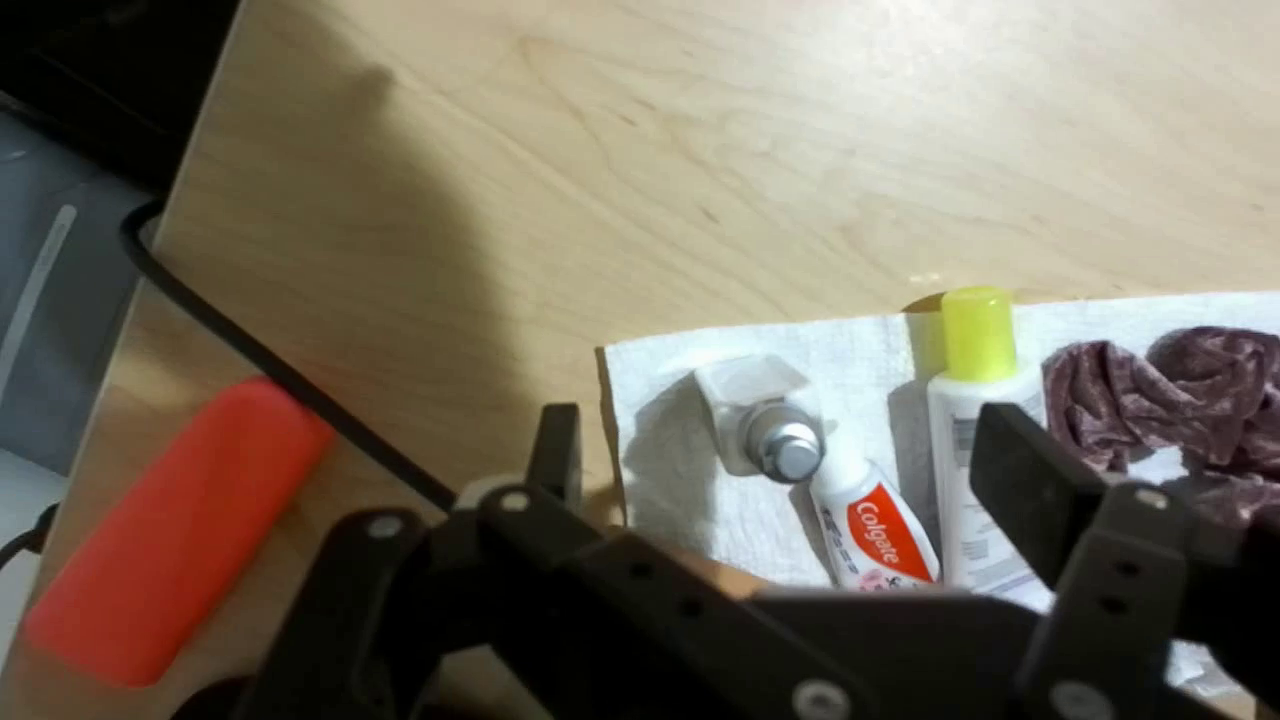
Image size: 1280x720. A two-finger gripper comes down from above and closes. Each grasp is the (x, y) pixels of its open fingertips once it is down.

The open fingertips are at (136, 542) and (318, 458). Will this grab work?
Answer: No

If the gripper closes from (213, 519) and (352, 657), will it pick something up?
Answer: No

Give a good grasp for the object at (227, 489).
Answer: [[156, 422], [295, 574]]

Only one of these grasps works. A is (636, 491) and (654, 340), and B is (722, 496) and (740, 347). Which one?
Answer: B

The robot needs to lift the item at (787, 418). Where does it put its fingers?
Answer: [[761, 491], [762, 353]]

